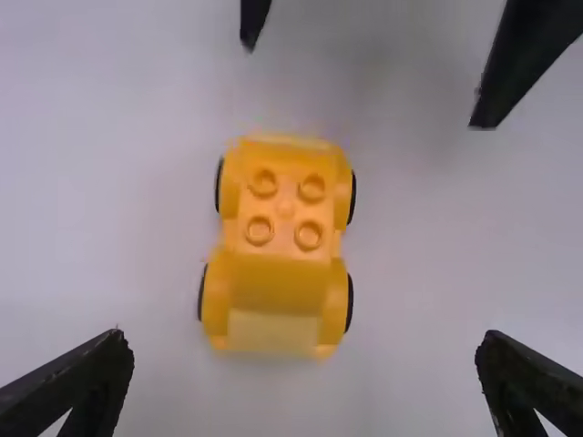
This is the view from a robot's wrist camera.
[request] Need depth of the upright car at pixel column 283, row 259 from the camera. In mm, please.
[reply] 121 mm
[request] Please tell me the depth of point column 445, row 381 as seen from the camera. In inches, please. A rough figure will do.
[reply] 6 in
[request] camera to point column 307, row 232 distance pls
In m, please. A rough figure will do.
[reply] 0.12 m
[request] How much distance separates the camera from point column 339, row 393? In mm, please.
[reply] 153 mm
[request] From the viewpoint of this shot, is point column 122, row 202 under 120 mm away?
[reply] Nope
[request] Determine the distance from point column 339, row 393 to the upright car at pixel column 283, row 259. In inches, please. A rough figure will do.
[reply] 3 in
